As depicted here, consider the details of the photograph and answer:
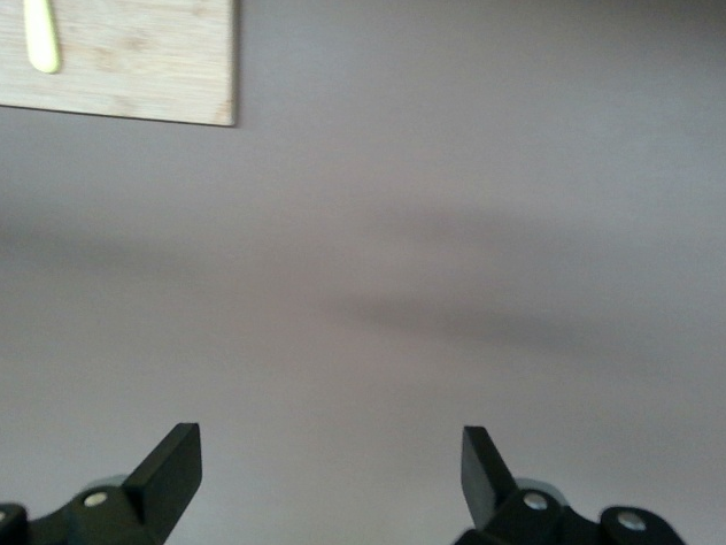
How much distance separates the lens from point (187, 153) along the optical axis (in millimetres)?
430

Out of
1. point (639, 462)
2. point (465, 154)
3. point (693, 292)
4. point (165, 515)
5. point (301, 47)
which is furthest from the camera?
point (639, 462)

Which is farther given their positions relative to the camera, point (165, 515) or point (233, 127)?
point (233, 127)

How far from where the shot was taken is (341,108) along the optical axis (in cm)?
41.7

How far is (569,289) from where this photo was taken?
0.470 m

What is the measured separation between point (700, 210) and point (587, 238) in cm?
11.4

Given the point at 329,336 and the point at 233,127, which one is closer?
the point at 233,127

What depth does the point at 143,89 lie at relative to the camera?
0.403 meters

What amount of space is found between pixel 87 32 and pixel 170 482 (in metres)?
0.421

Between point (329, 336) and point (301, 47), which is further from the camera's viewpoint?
point (329, 336)

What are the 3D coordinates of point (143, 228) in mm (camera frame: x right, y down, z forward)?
(-224, -45, 452)

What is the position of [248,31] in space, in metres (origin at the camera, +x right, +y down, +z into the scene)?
(-0.103, -0.216, 0.398)

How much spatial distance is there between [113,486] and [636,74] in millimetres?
492

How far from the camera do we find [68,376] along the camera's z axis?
0.505 m

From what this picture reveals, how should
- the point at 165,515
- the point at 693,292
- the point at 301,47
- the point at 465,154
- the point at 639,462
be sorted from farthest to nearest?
the point at 639,462
the point at 693,292
the point at 465,154
the point at 301,47
the point at 165,515

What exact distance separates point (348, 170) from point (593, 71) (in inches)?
9.59

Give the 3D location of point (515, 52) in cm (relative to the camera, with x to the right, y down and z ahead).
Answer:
(13.8, -20.0, 40.1)

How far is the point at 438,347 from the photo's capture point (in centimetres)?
49.2

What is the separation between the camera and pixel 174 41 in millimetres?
392

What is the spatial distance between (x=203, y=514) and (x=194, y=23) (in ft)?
1.836

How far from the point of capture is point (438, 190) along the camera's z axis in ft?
1.442

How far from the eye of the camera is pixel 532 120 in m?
0.418

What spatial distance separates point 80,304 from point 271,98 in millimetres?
301
